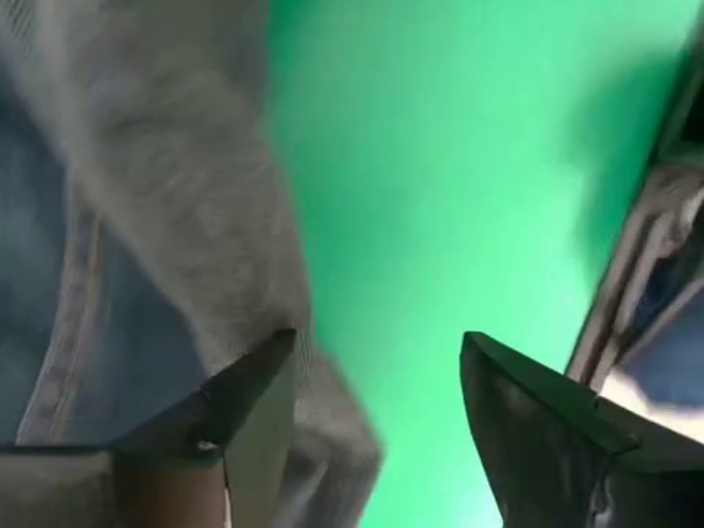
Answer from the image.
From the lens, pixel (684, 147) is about eighteen centimetres away.
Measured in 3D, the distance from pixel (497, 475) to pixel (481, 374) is two centimetres.
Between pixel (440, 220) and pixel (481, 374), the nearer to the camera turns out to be pixel (481, 374).
